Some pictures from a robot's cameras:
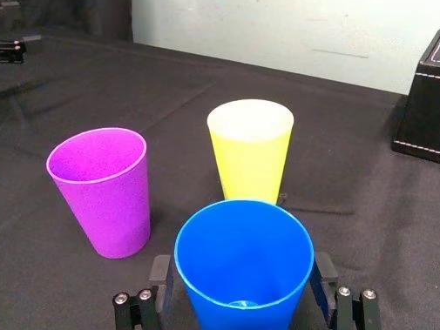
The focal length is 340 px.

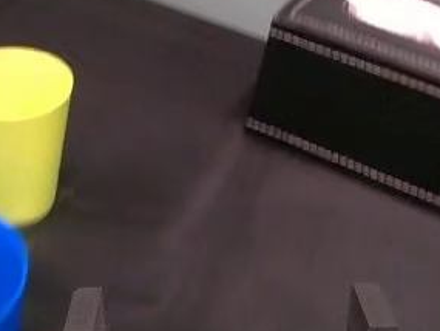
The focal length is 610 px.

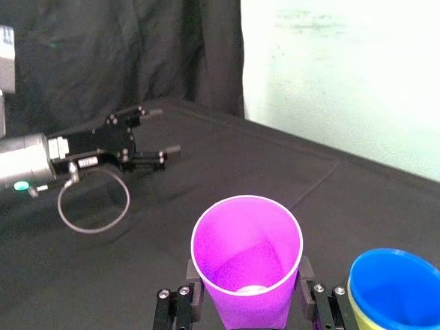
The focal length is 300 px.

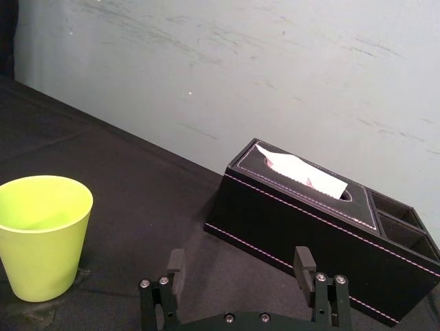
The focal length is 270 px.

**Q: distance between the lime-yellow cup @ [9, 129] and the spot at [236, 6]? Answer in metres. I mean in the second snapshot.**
0.610 meters

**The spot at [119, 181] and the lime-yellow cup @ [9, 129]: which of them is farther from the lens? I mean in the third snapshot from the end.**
The spot at [119, 181]

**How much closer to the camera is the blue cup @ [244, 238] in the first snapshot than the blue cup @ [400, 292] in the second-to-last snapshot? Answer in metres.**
0.040 meters

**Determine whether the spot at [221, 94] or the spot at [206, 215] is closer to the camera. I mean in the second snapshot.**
The spot at [206, 215]

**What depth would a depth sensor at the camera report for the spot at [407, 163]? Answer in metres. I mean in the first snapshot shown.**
0.340 meters

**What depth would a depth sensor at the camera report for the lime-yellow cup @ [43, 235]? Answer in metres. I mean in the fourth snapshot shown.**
0.167 meters

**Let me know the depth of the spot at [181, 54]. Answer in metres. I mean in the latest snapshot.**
0.688 meters

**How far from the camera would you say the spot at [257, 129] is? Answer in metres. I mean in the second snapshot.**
0.437 meters

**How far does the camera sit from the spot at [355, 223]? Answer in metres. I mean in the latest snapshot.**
0.274 meters

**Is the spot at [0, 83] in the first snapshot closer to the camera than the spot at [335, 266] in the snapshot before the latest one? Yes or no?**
No

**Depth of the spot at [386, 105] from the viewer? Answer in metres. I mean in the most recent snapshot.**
0.575 meters

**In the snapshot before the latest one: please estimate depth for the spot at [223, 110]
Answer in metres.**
0.933 meters

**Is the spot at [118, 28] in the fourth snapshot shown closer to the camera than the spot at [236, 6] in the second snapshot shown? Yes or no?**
Yes

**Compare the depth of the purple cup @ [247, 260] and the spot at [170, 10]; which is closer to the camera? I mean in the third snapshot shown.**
The purple cup @ [247, 260]

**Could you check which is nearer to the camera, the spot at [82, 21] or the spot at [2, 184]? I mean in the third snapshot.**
The spot at [2, 184]

